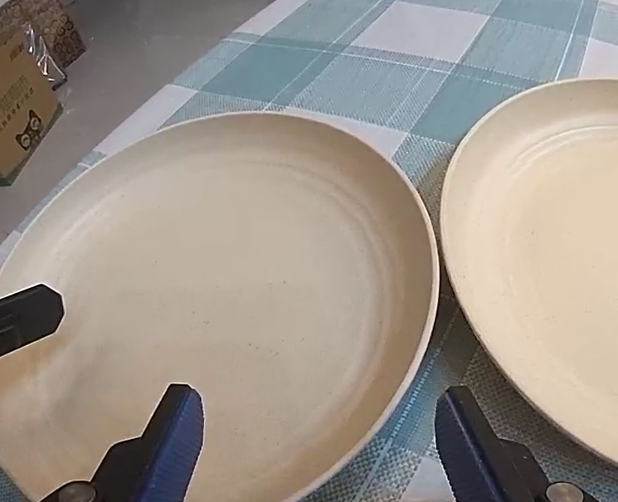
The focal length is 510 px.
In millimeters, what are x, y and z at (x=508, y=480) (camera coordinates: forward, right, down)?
(73, 33, 38)

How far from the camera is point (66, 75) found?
1.457m

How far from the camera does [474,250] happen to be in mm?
180

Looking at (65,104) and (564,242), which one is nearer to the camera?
(564,242)

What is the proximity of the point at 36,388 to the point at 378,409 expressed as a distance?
14.9 cm

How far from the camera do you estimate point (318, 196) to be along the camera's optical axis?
225mm

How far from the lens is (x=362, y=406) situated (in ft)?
0.514

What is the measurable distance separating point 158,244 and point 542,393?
0.573 feet

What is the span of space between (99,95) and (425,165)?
1348 mm

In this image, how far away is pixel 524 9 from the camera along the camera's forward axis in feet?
1.051

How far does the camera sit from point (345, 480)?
0.153m

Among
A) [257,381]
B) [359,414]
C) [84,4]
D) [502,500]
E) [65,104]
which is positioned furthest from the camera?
[84,4]

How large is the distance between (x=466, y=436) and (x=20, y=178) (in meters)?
1.337

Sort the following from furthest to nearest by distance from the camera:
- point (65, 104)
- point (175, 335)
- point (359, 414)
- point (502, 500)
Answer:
point (65, 104), point (175, 335), point (359, 414), point (502, 500)

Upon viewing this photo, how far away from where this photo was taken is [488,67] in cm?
27.8

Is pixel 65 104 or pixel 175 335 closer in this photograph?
pixel 175 335

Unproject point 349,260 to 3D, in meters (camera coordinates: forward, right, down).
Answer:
(0.201, 0.016, 0.004)

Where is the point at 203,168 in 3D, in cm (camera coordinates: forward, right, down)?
(24.7, -5.2, -4.1)

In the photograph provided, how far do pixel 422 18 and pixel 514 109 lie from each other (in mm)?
157

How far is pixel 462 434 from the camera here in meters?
0.088

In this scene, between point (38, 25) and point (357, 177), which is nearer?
point (357, 177)

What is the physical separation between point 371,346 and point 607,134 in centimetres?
15.7

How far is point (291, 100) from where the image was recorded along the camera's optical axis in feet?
0.953
